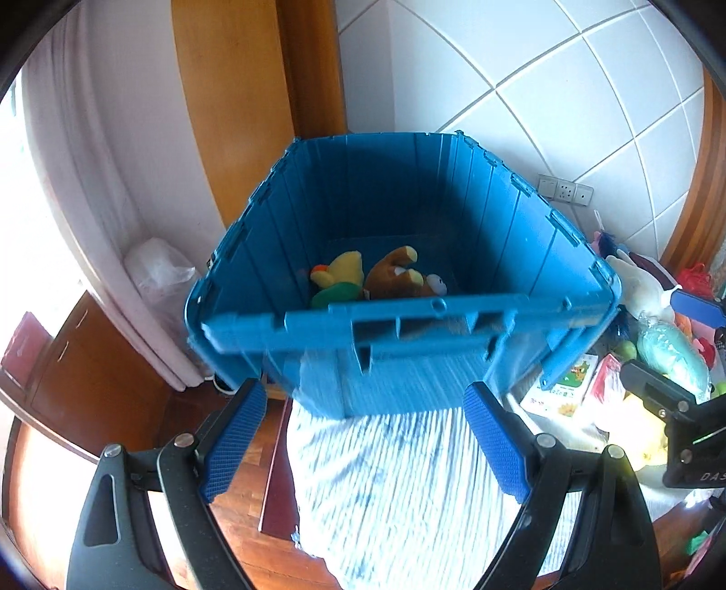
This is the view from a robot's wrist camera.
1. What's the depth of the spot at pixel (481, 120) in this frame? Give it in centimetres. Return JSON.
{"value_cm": 62.9}
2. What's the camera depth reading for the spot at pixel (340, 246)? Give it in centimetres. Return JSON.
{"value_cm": 75.3}
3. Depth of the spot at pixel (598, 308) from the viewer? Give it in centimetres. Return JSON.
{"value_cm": 19.1}
